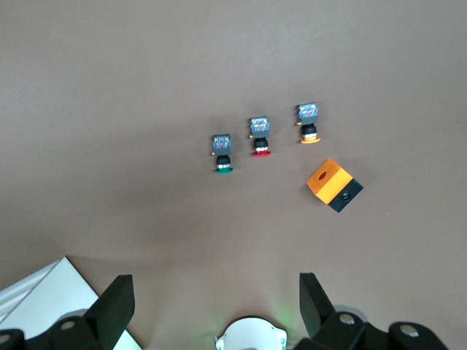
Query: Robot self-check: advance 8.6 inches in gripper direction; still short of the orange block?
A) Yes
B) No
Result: A
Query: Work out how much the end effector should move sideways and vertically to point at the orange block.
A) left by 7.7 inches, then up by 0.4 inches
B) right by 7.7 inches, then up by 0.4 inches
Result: B
